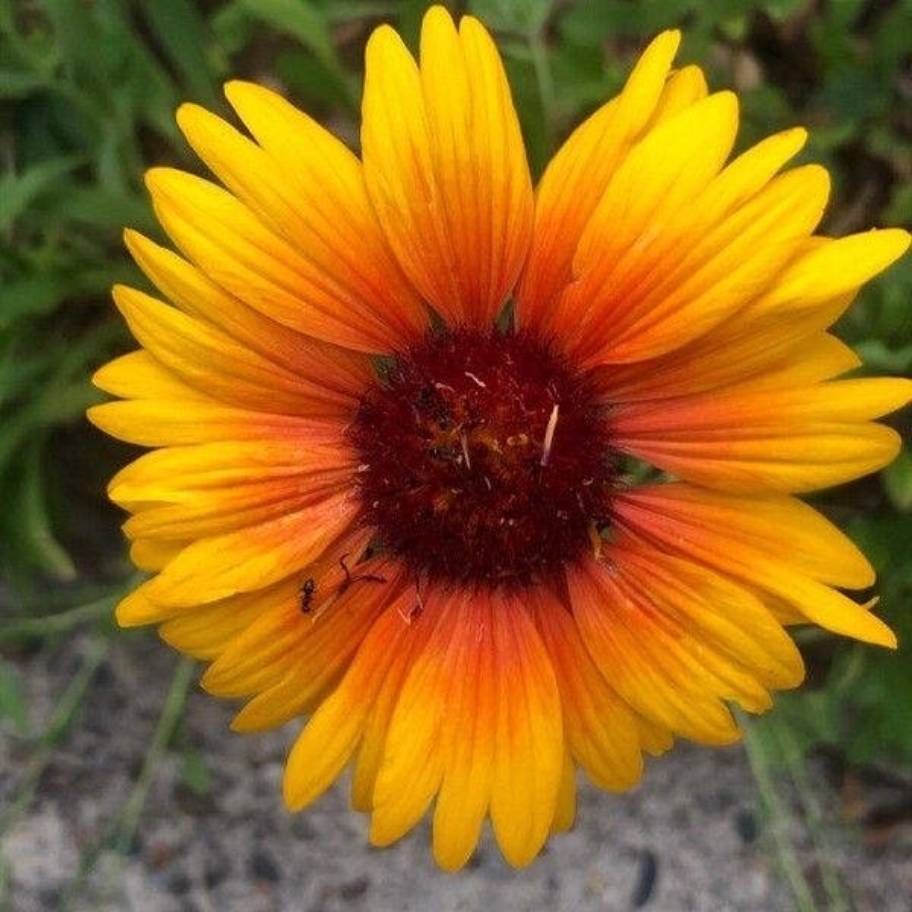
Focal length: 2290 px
Does a 1 in opening suffice to grasp the petal near (x=447, y=164) across its width?
yes
If I'm looking through this camera, how far away is the petal near (x=447, y=164), in inches?
about 7.8 in
I need the width of the flower near (x=491, y=433). (Unit: inches)
about 2.9 in
Jaw opening for the dark red disc floret, in inches?
about 0.9 in
What is the longest measurement of the petal near (x=447, y=164), in inches?
about 1.1 in
For this image, determine the depth of the dark red disc floret. (Unit: inches)
about 8.2 in
